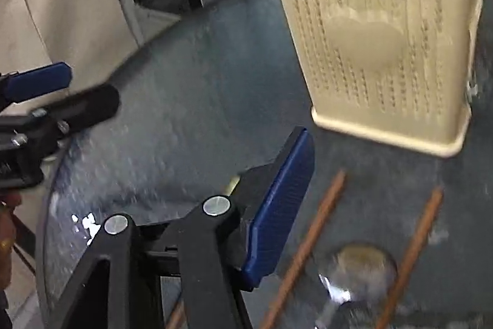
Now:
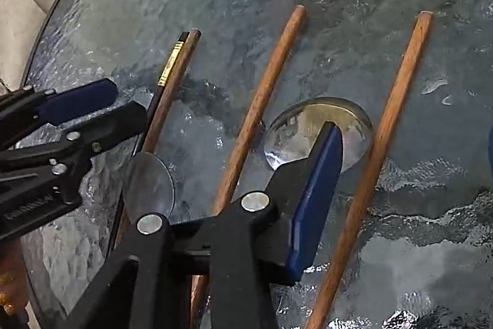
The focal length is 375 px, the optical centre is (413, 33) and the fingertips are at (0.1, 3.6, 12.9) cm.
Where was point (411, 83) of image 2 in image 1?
[427, 237]
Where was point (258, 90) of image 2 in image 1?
[308, 234]
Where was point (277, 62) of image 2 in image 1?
[324, 213]
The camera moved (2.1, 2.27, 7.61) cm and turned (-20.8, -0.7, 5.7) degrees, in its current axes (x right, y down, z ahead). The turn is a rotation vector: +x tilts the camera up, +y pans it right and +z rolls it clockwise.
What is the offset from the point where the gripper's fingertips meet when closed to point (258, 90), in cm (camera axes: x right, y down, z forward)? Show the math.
Same point in image 1: (308, 234)
Lens distortion: significant, but it mostly cancels in the depth
Corrected for the turn = (308, 234) rotated by (20.8, 0.7, -5.7) degrees = (336, 89)
Parallax in x = 336 - 258 = 78 px
Pixels from centre = 336 - 413 = -77 px
Depth = (focal length × move right - pixels from centre × move ahead) / parallax = (375 × 2.1 - (-77) × 7.61) / 78 = (787.5 - (-585.97)) / 78 = 1373.47 / 78 = 17.6 cm
Right of the camera ≈ -7.8 cm
Down from the camera ≈ 2.9 cm
Offset = (right, down, depth) - fingertips = (-7.8, 2.9, 17.6) - (0.1, 3.6, 12.9) = (-7.9, -0.7, 4.7) cm
Would closing now pinch that exact spot? no
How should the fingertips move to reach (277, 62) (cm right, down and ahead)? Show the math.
Same point in image 1: (324, 213)
Lens distortion: significant, but it mostly cancels in the depth
Corrected for the turn = (324, 213) rotated by (20.8, 0.7, -5.7) degrees = (347, 71)
Parallax in x = 347 - 277 = 70 px
Pixels from centre = 347 - 413 = -66 px
Depth = (focal length × move right - pixels from centre × move ahead) / parallax = (375 × 2.1 - (-66) × 7.61) / 70 = (787.5 - (-502.26)) / 70 = 1289.76 / 70 = 18.4 cm
Right of the camera ≈ -7.0 cm
Down from the camera ≈ 1.5 cm
Offset = (right, down, depth) - fingertips = (-7.0, 1.5, 18.4) - (0.1, 3.6, 12.9) = (-7.1, -2.1, 5.5) cm
Would closing now pinch that exact spot? no
